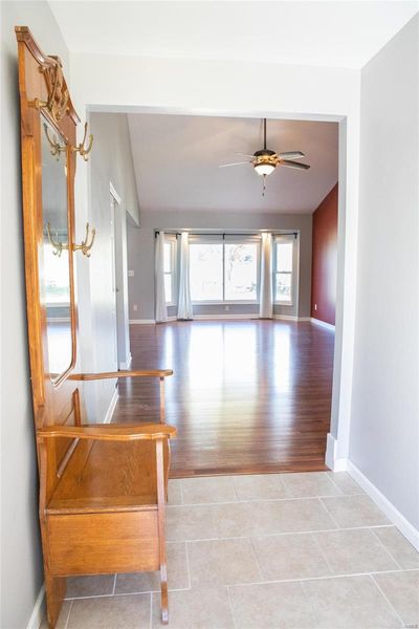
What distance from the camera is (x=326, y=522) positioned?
6.47 feet

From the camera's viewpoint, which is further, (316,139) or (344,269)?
(316,139)

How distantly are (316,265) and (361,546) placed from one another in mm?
7667

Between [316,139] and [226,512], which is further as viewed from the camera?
[316,139]

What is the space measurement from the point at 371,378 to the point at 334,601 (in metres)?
1.10

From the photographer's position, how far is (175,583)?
5.22 ft

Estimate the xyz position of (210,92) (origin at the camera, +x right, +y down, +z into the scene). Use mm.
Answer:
(3, -1200, 2117)

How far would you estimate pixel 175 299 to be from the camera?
30.9ft

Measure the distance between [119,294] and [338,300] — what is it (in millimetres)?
3047

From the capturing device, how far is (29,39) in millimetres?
1178

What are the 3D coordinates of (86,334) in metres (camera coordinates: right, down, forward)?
(-0.69, 0.12, 2.21)

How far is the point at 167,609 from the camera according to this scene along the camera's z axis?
4.62 feet

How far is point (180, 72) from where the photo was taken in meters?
2.09

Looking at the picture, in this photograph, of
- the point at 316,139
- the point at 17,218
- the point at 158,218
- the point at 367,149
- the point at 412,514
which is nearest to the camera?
the point at 17,218

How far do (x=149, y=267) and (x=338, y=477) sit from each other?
7007mm

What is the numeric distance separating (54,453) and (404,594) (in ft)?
4.79

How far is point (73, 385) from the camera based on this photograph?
5.96 ft

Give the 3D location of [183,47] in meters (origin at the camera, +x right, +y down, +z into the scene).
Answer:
(-0.13, -1.37, 2.01)

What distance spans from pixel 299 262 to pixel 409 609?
8249mm

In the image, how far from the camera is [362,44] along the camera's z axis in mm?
2014

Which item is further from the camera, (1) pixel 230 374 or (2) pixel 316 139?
(2) pixel 316 139

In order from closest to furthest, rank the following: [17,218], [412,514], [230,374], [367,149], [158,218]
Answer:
[17,218]
[412,514]
[367,149]
[230,374]
[158,218]

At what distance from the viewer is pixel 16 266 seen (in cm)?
128
